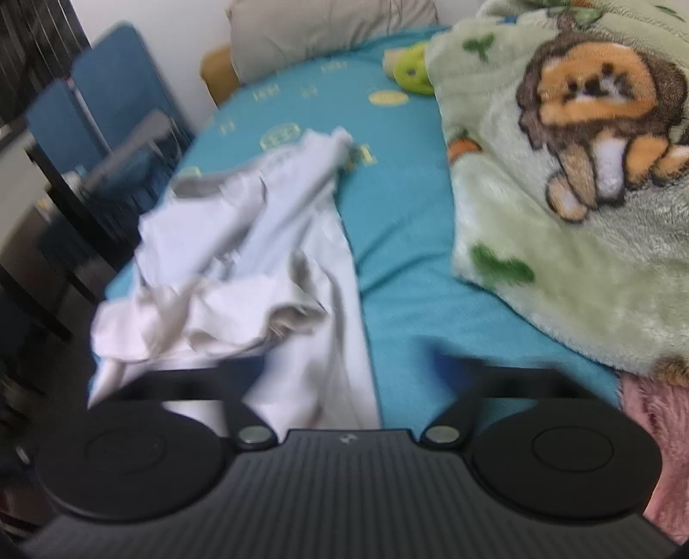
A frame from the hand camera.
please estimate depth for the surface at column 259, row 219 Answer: 314 mm.
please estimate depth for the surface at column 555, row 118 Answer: 196 mm.
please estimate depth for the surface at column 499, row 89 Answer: 265 mm.
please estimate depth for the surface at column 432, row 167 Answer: 335 mm.
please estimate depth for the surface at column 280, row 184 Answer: 333 mm.
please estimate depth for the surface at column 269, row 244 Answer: 279 mm.
